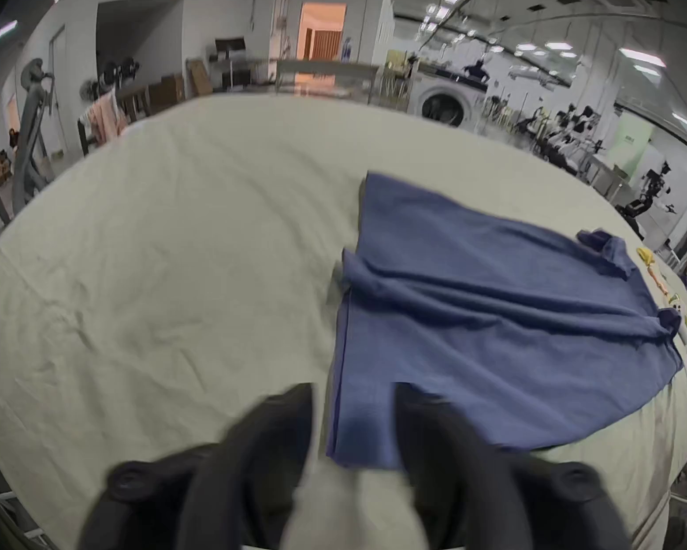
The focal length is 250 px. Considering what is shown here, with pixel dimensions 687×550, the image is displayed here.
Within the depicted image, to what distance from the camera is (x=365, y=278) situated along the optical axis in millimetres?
192

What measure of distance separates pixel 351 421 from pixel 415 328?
84mm

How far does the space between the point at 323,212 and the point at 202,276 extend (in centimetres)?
13.8

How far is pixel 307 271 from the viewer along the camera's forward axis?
206 mm

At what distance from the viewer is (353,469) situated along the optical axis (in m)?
0.12

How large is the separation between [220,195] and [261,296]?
159 mm

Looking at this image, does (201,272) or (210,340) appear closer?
(210,340)

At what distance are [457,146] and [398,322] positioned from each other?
581mm

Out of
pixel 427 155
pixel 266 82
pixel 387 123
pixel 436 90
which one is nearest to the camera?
pixel 427 155

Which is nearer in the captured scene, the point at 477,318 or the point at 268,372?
the point at 268,372

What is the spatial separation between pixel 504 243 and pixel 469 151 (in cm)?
40.8

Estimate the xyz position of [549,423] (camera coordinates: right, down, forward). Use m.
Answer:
(0.167, 0.122, 0.133)

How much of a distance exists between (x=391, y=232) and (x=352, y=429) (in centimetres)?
18.7

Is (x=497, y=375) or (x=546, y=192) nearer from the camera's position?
(x=497, y=375)

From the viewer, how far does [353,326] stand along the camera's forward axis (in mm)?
178

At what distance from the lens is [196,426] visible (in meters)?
0.12

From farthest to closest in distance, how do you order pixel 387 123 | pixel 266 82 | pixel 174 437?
pixel 266 82, pixel 387 123, pixel 174 437

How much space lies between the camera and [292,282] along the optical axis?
0.20 meters

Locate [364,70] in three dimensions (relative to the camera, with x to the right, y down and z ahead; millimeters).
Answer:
(134, -1466, 1395)

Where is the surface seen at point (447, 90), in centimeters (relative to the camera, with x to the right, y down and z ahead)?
(79.4, -143.9, 148.3)

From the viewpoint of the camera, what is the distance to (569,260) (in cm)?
28.2

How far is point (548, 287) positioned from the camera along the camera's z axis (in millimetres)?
236

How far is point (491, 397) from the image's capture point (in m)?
0.15
